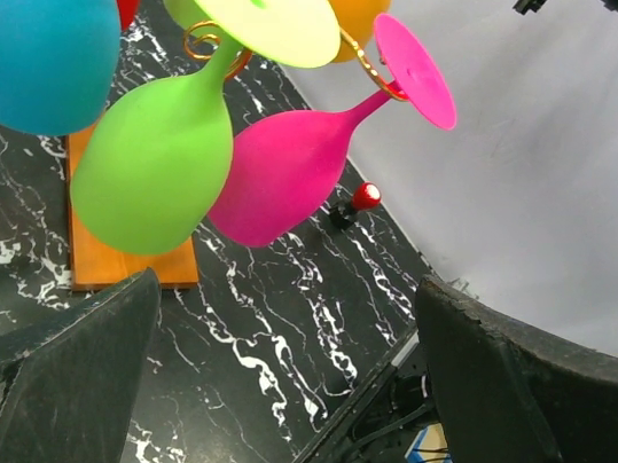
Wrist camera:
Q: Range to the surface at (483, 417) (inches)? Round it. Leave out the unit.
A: 4
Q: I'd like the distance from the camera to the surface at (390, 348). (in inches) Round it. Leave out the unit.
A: 24
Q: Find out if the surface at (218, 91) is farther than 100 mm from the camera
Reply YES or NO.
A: YES
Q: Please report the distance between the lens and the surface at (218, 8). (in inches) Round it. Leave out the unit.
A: 6
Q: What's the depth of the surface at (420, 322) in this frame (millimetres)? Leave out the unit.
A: 145
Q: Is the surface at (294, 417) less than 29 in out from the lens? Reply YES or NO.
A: YES
